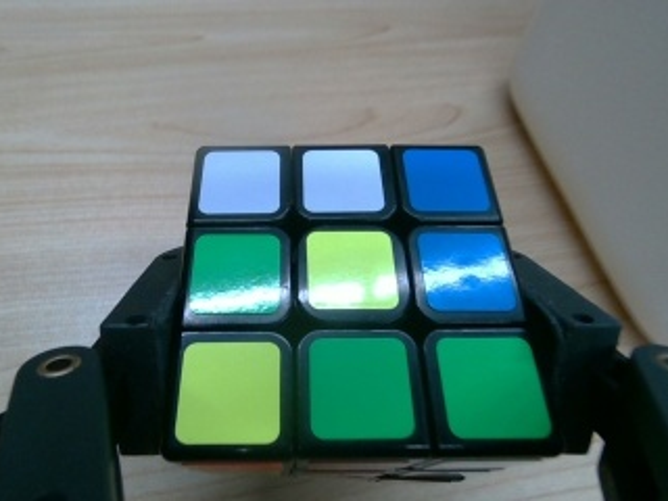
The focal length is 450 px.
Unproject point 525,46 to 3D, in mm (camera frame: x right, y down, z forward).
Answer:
(80, -86, 199)

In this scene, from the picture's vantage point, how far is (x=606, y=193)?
16.7cm

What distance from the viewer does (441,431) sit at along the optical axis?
68 mm

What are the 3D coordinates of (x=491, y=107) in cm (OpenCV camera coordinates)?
(7.5, -6.8, 22.4)

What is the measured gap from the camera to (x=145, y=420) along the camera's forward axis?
0.228 ft

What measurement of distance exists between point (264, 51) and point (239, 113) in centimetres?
4.5

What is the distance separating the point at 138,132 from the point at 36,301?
8.1cm

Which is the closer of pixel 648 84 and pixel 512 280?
pixel 512 280

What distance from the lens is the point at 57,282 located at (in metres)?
0.148

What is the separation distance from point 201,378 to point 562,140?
0.560 feet

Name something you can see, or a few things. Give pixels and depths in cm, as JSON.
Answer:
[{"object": "cube", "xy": [349, 303], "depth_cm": 7.8}]

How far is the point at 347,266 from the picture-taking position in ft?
0.268

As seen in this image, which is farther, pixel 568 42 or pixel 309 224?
pixel 568 42

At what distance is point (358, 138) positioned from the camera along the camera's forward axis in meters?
0.202

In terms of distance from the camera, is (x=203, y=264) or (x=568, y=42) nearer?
(x=203, y=264)

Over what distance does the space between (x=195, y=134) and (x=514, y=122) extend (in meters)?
0.148

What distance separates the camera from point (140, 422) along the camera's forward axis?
0.069 meters

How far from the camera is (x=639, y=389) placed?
0.213 feet
